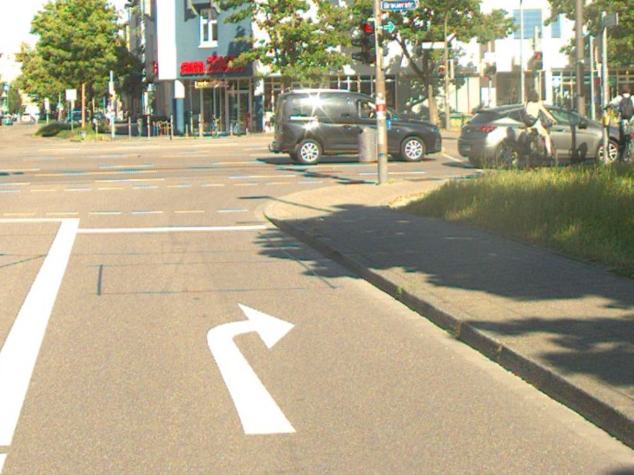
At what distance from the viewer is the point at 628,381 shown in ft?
24.3

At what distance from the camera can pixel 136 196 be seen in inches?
1032

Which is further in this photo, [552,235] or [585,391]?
[552,235]

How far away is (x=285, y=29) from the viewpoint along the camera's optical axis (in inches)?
2494

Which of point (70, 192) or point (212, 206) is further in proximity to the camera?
point (70, 192)

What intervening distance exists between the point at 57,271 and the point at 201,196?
1177 cm

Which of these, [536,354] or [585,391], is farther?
[536,354]

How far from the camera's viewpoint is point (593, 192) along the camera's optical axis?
1577 centimetres

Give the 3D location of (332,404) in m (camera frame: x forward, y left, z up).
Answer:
(7.65, -0.08, -0.86)

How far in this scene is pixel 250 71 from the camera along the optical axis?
2926 inches

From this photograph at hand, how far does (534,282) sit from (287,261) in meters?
4.21

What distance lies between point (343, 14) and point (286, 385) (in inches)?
2297

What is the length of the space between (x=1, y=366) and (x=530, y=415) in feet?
11.1

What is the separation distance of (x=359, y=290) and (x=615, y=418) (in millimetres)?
5544

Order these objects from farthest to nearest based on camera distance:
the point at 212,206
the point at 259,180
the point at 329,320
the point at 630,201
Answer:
1. the point at 259,180
2. the point at 212,206
3. the point at 630,201
4. the point at 329,320

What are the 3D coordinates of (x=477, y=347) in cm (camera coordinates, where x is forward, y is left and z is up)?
(930, -106, -70)

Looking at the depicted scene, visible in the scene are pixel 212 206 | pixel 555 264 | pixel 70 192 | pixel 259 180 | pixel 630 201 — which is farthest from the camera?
pixel 259 180

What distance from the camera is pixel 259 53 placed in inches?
2659

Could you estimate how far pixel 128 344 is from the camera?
31.8 ft

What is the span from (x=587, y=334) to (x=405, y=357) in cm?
118

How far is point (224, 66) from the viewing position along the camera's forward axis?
7521 centimetres

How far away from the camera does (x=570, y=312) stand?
9.79m

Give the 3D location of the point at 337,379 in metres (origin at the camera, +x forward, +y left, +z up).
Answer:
(8.32, -0.12, -0.80)
